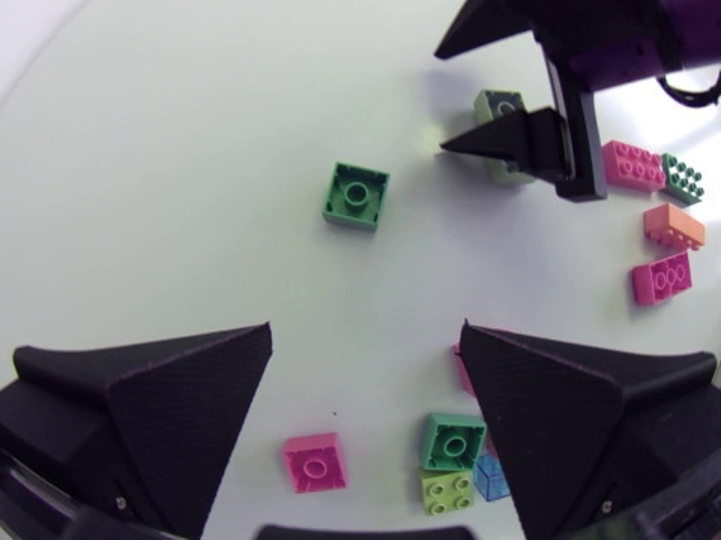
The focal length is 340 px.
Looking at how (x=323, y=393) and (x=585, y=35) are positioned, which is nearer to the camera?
(x=585, y=35)

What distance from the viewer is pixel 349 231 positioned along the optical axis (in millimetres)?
204

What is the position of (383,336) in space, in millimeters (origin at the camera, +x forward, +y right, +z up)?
(199, 14, -39)

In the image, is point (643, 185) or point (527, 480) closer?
point (527, 480)

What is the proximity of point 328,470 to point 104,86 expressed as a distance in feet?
1.167

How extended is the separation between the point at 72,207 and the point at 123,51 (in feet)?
0.517

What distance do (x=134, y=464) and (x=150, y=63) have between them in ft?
1.003

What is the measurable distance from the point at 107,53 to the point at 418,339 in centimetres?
38.2

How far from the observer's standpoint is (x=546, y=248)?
205 mm

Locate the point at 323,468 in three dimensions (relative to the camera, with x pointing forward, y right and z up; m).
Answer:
(0.173, -0.021, -0.115)

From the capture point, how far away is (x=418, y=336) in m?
0.199

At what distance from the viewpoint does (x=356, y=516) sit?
188mm

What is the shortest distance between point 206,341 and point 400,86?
0.209 meters

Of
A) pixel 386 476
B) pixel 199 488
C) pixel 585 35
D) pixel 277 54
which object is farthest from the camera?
pixel 277 54

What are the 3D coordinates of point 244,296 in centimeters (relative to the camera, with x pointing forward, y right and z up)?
(19.9, -7.1, -1.7)

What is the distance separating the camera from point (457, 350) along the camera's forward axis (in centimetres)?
19.8

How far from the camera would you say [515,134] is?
136mm

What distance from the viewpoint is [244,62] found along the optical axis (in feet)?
0.702

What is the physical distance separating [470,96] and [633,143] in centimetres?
16.4

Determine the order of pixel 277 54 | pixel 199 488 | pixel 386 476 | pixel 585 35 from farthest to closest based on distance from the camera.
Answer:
1. pixel 277 54
2. pixel 386 476
3. pixel 585 35
4. pixel 199 488

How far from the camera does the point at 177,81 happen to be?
21.2 centimetres

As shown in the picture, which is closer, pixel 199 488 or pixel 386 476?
pixel 199 488

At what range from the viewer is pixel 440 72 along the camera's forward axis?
0.215 m
